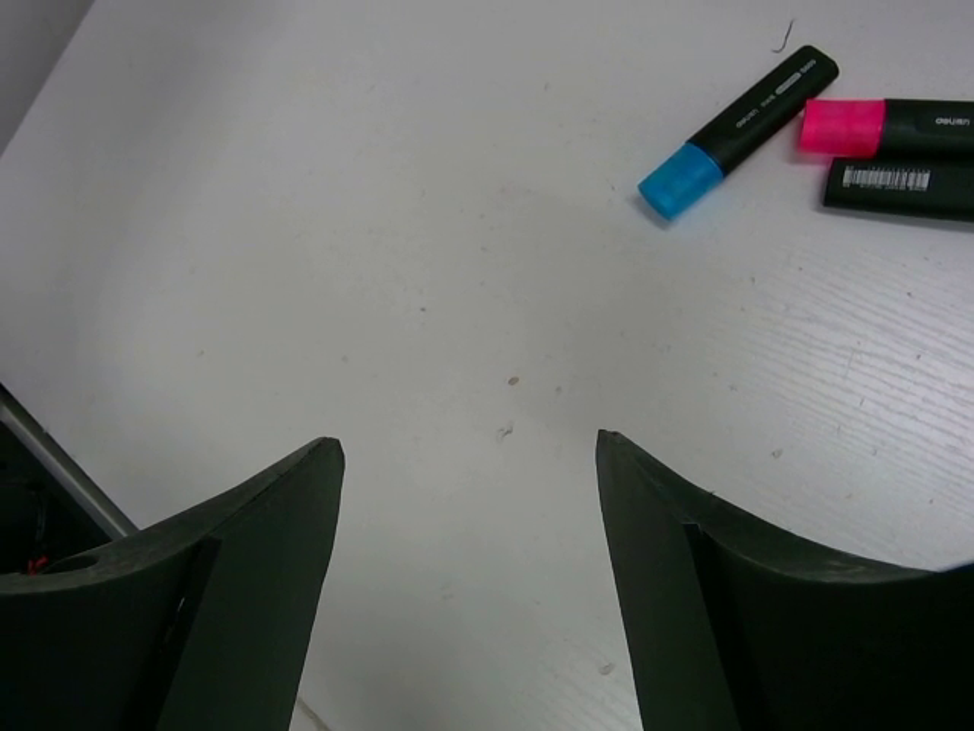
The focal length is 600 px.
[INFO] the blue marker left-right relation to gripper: right
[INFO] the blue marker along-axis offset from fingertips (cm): 19.2
